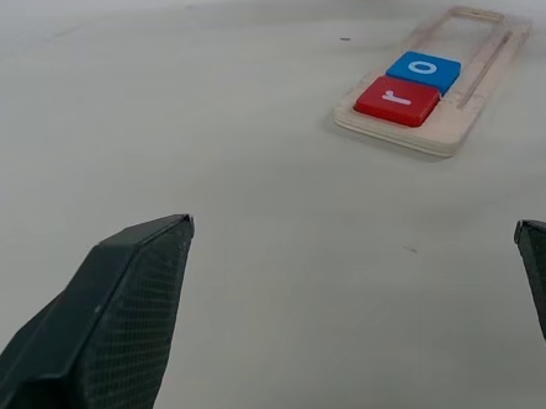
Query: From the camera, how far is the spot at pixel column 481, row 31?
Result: 30.4 cm
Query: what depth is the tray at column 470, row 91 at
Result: 24.3 cm
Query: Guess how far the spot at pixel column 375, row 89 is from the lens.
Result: 23.8 cm
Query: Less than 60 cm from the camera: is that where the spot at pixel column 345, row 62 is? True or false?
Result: true
